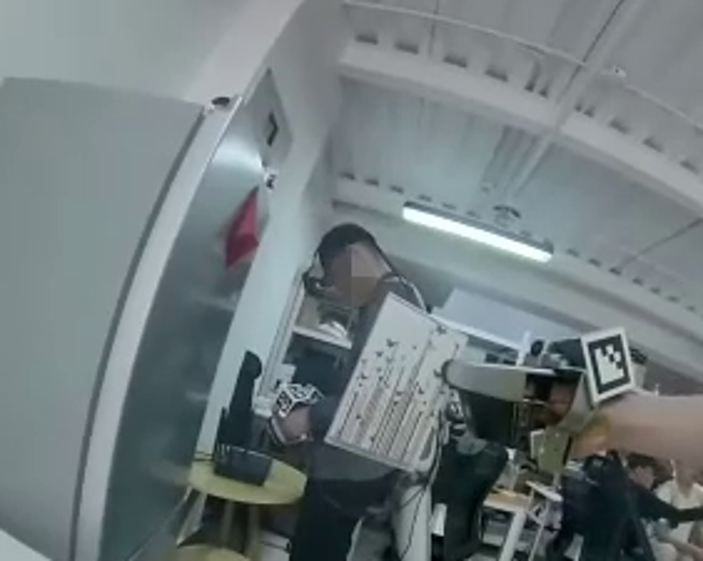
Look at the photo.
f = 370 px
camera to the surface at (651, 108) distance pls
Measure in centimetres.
about 159.1 cm
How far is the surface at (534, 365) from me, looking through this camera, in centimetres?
about 34.2 cm
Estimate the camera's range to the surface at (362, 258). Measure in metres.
about 1.175 m
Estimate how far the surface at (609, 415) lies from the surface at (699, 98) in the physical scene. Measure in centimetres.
about 203.8 cm
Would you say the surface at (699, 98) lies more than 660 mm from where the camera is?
yes
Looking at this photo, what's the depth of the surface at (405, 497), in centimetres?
about 98.1 cm
